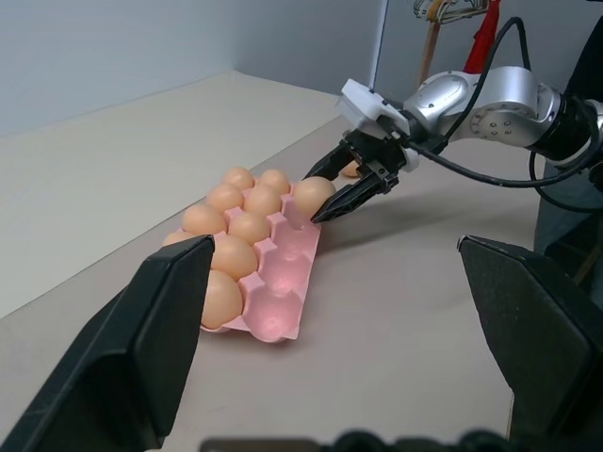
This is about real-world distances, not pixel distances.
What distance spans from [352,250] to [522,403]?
310 mm

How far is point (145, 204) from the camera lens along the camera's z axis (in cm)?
44.9

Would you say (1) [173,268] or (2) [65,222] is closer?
(1) [173,268]

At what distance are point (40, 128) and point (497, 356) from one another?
2.485ft

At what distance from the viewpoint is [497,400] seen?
0.842ft

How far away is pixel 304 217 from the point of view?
0.378m

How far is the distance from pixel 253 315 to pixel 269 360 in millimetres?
35

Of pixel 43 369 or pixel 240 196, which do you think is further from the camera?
pixel 240 196

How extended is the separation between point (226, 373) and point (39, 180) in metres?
0.408

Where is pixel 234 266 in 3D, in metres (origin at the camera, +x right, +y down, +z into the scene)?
(-0.056, 0.032, 0.307)

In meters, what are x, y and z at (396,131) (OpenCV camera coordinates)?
(0.084, -0.087, 0.333)

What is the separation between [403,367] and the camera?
274 millimetres

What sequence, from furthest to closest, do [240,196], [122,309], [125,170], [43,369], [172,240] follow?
[125,170] > [240,196] > [172,240] > [43,369] > [122,309]

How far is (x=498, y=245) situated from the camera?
0.088m

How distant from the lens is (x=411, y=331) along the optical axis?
0.302m

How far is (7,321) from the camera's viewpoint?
0.297 metres

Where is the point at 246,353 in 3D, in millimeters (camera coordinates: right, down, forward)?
(-42, 95, 280)

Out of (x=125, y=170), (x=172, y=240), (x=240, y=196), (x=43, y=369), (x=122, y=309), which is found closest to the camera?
(x=122, y=309)

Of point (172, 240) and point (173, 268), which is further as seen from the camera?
point (172, 240)

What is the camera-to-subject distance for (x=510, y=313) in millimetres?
81

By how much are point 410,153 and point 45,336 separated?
1.128 feet

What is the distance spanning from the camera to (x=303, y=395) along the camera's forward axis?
0.254 metres

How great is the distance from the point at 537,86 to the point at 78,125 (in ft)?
2.232
